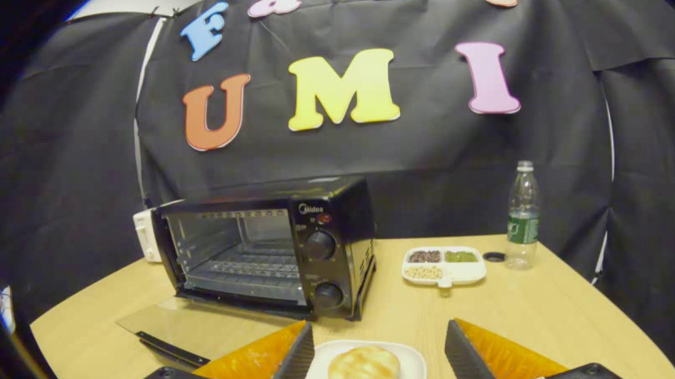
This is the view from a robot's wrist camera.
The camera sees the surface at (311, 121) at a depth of 83.2cm.
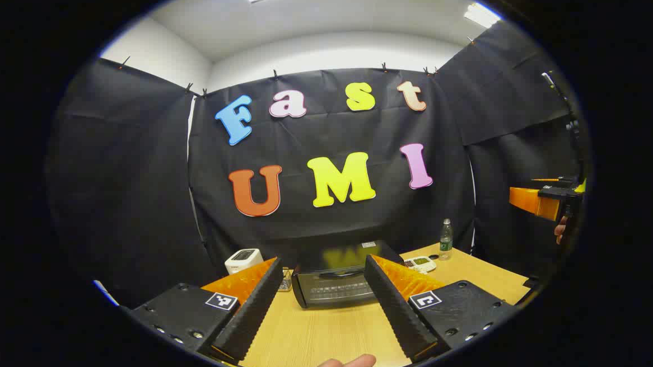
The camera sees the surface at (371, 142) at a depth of 92.9cm.
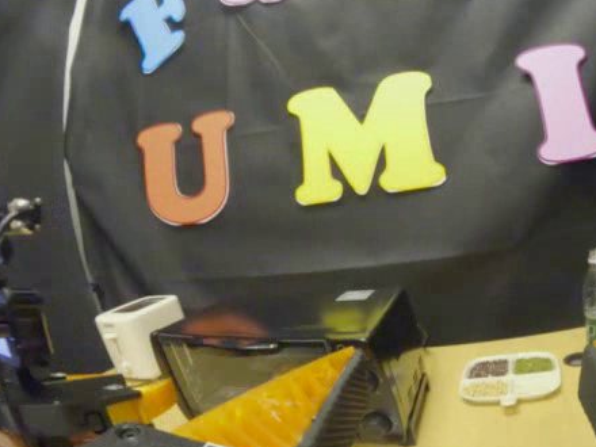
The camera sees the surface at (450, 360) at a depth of 73.6cm.
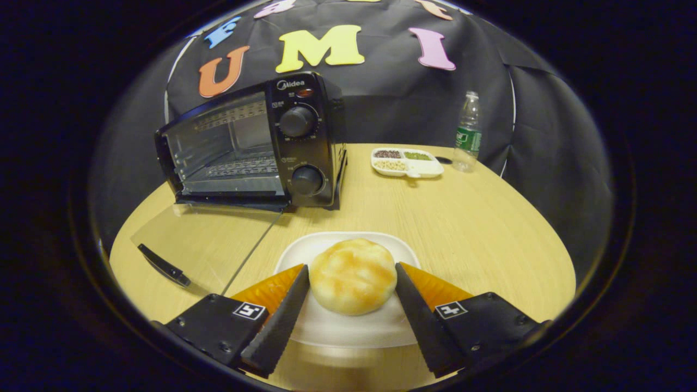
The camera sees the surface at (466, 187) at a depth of 29.6cm.
